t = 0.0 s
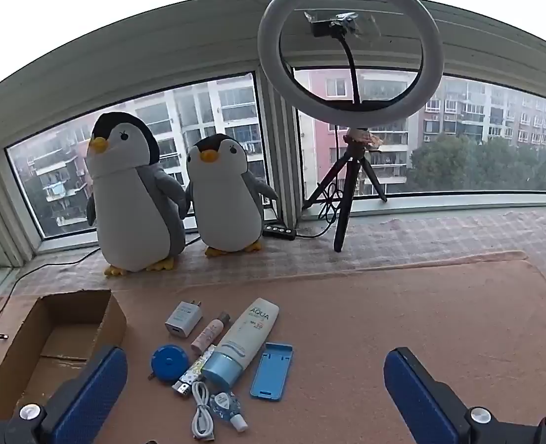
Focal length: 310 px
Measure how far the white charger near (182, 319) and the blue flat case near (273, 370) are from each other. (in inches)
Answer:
5.9in
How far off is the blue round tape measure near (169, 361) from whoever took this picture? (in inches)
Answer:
13.4in
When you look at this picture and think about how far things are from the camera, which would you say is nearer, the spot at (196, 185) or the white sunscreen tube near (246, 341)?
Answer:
the white sunscreen tube near (246, 341)
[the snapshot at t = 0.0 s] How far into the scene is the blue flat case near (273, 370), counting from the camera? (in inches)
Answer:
13.2in
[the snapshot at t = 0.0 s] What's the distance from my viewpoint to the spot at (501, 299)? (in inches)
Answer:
15.1in
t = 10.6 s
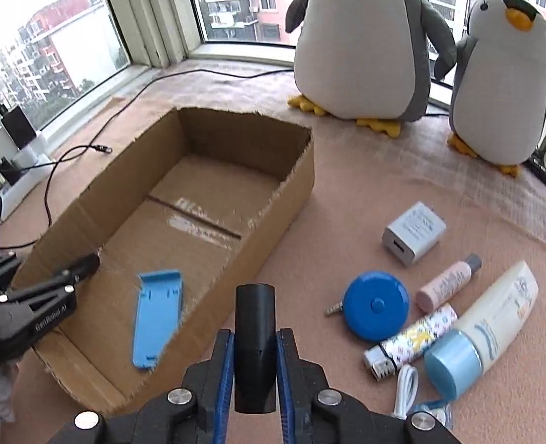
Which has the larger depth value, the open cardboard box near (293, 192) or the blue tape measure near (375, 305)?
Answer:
the open cardboard box
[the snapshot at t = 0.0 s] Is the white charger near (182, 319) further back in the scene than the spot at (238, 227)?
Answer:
no
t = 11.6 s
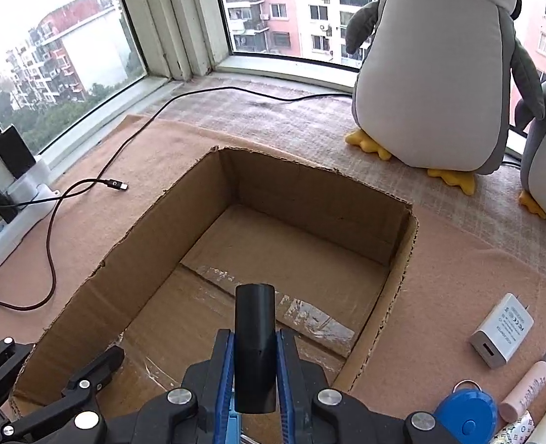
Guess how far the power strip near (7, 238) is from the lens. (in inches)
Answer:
11.0in
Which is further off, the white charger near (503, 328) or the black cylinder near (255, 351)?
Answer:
the white charger
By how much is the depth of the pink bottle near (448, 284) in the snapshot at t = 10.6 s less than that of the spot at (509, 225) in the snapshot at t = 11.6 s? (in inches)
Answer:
1.7in
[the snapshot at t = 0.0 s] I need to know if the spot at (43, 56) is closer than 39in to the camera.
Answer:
yes
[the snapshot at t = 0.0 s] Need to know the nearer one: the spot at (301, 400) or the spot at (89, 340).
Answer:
the spot at (301, 400)
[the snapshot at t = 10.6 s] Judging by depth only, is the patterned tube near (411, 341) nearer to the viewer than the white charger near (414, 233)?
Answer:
yes
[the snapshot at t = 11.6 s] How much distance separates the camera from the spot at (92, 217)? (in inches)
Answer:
12.0in
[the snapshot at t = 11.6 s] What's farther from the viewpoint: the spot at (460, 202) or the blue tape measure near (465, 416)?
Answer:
the spot at (460, 202)
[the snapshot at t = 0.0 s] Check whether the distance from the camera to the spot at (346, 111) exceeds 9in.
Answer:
yes
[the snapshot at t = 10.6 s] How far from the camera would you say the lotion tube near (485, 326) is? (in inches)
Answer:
6.6in
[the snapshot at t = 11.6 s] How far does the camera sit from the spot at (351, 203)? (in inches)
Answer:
8.3in
